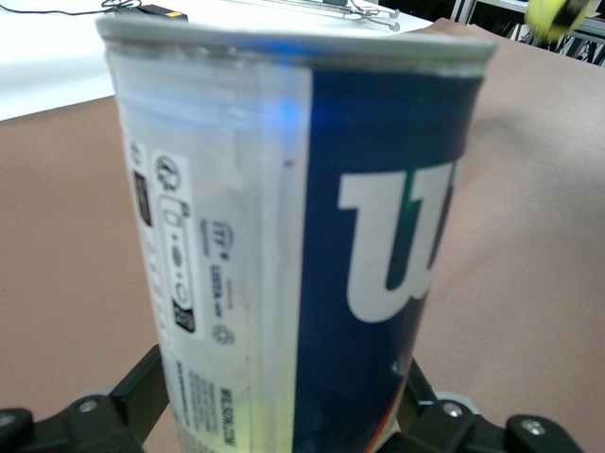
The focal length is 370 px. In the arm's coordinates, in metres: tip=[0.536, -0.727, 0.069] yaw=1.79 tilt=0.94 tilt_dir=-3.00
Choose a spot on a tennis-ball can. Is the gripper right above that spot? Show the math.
Tennis-ball can: pixel (295, 158)
Spot straight below the gripper: (275, 428)
Error right in the image ≈ -0.004 m
Error up in the image ≈ -0.026 m, ignoring height (the point only appears above the landing spot because of the viewpoint)
Image right, in the arm's axes = (cos(yaw), sin(yaw)) = (cos(1.79), sin(1.79)) = (-0.217, 0.976)
Image up, in the arm's axes = (-sin(yaw), cos(yaw)) = (-0.976, -0.217)
Move = error right × image right + error up × image up = -0.004 × (-0.217, 0.976) + (-0.026) × (-0.976, -0.217) = (0.026, 0.002) m
Goal = tip + move = (0.536, -0.727) + (0.026, 0.002) = (0.562, -0.725) m
Length of the move = √(0.026² + 0.002²) = 0.026 m
Lined up (within 0.02 m)? 0.026 ≥ 0.02, so no
